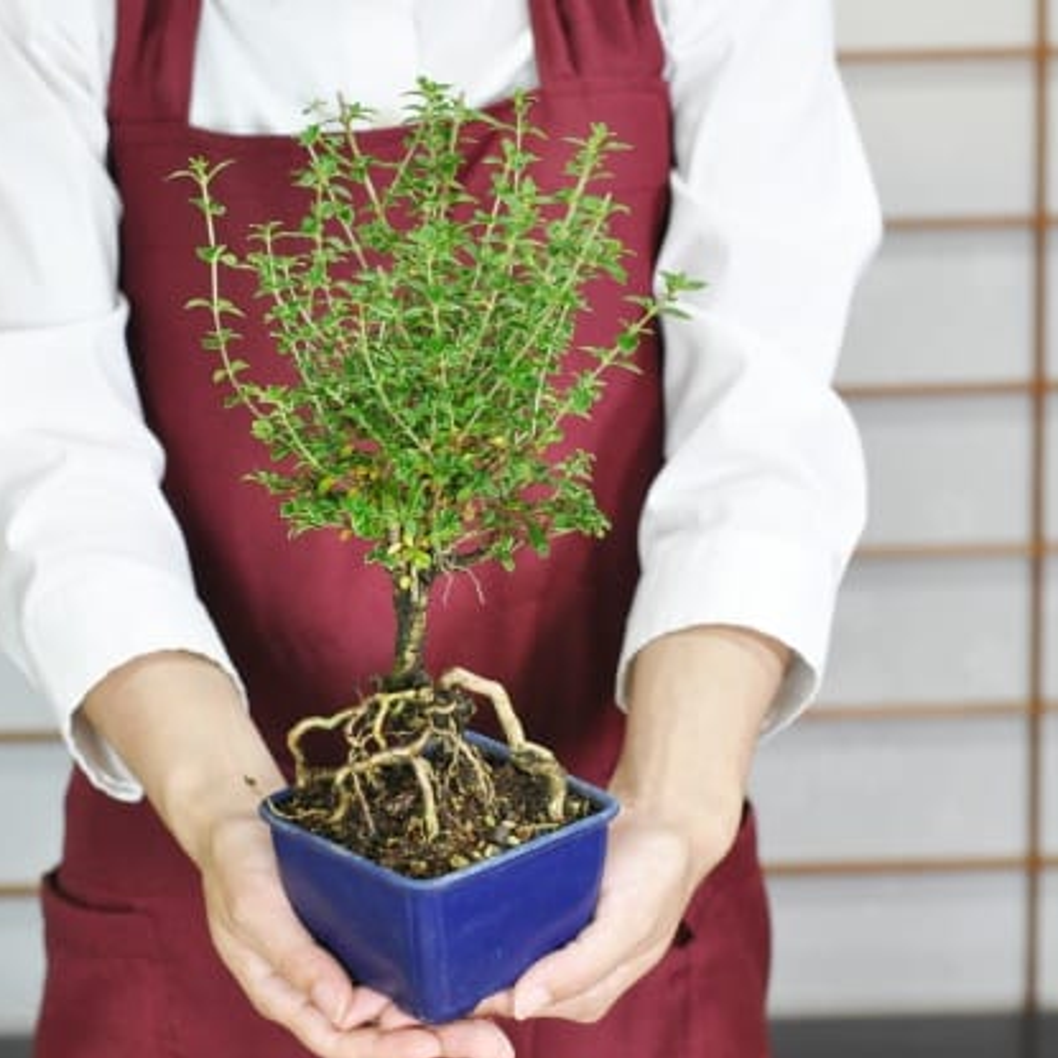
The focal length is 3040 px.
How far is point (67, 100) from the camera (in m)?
1.52
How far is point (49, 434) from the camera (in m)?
1.47
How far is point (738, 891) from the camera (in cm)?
157.1
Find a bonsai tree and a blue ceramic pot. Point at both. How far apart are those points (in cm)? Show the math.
Bonsai tree: pixel (429, 427), depth ≈ 116.4 cm
Blue ceramic pot: pixel (444, 911), depth ≈ 114.2 cm
Difference across the image ≈ 18.3 cm
Depth difference = 116.4 - 114.2 = 2.2 cm
Total distance = √(difference across the image² + depth difference²) = √(18.3² + 2.2²) = 18.4 cm
